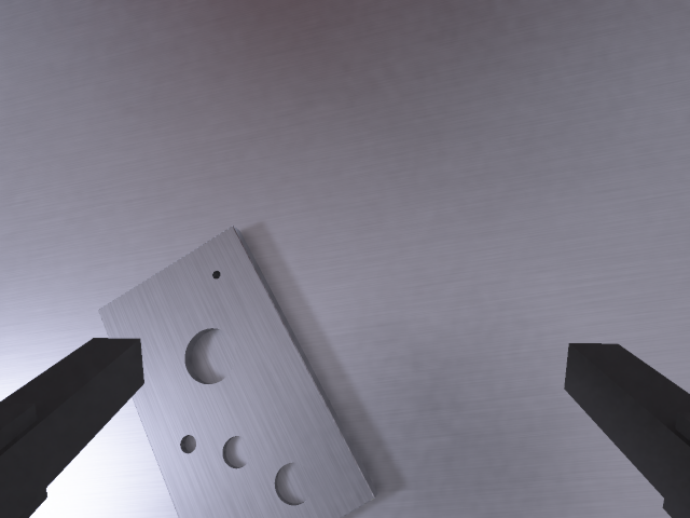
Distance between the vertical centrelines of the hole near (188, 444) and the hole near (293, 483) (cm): 5.5
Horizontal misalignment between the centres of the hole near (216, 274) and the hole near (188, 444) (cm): 8.3
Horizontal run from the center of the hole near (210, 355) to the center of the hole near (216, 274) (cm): 4.1
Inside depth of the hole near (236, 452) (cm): 0.4
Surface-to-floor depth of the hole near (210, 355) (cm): 0.7
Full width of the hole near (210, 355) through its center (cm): 2.7
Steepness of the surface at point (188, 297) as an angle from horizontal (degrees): 0
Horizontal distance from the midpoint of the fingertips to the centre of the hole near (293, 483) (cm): 6.9
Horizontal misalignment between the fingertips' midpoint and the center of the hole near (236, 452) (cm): 8.4
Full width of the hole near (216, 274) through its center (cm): 0.4
